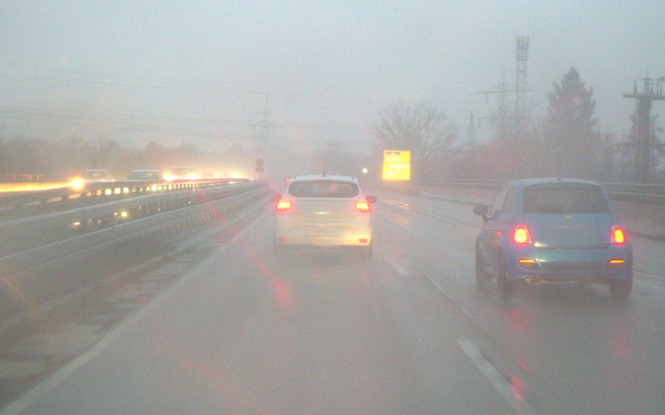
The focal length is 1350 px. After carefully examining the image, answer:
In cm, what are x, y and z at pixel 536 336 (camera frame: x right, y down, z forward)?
(233, 146, 1536)

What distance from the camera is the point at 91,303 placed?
599 inches

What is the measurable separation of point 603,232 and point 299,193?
7754 millimetres

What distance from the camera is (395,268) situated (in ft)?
71.9

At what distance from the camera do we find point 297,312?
22135 millimetres

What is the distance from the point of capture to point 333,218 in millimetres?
22068

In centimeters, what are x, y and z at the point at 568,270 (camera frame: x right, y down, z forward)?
(267, 71, 1526)

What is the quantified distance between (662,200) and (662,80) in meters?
1.37

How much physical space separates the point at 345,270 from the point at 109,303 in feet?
24.3

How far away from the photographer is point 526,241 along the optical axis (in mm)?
15394

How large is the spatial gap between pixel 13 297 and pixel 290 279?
8.51 metres

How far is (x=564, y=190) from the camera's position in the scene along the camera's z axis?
1558 centimetres

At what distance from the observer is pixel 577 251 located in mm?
15311

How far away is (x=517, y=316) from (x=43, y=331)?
555 cm

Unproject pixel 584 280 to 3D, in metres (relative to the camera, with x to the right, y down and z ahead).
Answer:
(2.88, 0.83, 15.33)

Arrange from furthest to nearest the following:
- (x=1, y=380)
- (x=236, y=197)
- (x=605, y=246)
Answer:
(x=236, y=197) → (x=605, y=246) → (x=1, y=380)

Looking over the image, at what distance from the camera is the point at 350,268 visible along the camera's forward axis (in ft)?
72.5

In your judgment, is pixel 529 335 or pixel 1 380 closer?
pixel 1 380

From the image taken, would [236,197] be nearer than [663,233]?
No

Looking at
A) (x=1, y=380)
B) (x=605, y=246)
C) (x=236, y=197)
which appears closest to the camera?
(x=1, y=380)

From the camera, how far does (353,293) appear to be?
22.0 meters

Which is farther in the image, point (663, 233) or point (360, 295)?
point (360, 295)

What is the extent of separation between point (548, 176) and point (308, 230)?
7.30 metres
